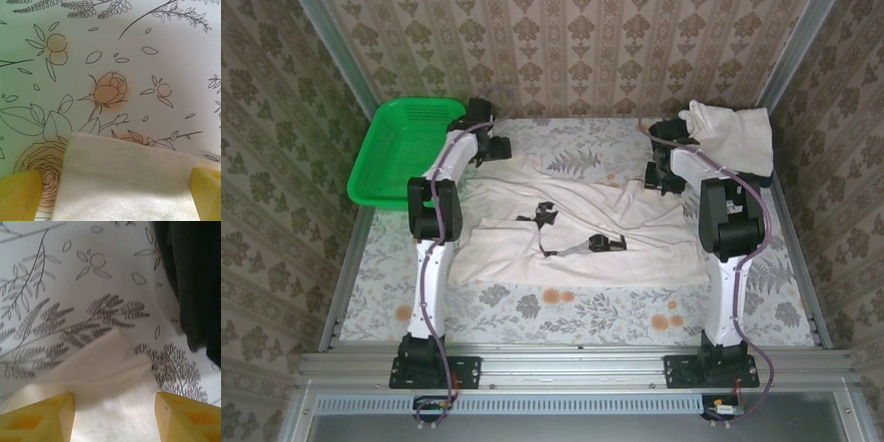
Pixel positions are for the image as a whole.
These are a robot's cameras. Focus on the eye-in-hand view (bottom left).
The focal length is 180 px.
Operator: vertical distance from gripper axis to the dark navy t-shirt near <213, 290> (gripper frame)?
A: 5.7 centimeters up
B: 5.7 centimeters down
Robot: A
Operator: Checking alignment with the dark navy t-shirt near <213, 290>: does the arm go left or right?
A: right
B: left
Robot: A
